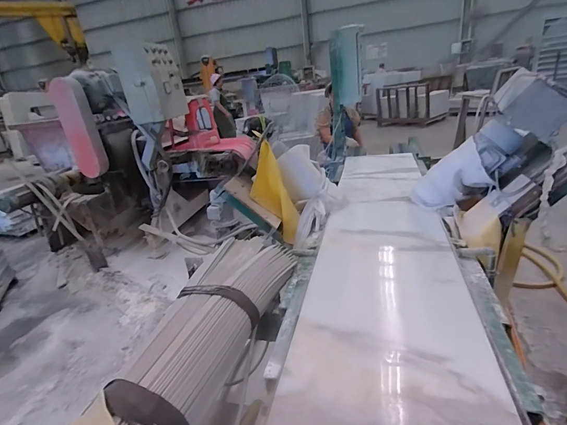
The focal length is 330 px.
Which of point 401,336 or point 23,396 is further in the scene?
point 23,396

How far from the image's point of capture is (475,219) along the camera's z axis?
49.45 inches

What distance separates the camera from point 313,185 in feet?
4.899

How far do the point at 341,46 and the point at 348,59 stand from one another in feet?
0.317

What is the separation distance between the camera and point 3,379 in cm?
177.0

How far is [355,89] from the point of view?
2354mm

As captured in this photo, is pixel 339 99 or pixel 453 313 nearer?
pixel 453 313

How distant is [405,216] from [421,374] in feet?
2.604

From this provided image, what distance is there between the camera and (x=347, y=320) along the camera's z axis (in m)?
0.961

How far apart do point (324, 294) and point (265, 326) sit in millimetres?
298

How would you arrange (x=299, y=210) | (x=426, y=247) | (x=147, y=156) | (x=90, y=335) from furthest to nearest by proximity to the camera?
(x=147, y=156), (x=90, y=335), (x=299, y=210), (x=426, y=247)

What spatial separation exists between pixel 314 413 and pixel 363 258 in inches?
22.53

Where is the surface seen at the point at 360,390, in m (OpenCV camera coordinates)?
(0.154, 0.359, 0.658)

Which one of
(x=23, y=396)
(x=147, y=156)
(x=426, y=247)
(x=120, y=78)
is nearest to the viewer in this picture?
(x=426, y=247)

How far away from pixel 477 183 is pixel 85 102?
2548mm

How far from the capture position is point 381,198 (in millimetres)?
1557

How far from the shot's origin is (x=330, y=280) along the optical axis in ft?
3.447

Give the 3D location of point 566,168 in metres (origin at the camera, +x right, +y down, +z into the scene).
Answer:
(0.921, -0.144, 1.065)

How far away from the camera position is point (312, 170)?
1.494 meters

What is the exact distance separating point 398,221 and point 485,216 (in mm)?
305

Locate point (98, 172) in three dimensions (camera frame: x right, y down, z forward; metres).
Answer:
(-1.395, -0.301, 2.466)

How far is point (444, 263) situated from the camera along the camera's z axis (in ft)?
3.326

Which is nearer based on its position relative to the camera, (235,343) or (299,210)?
(235,343)
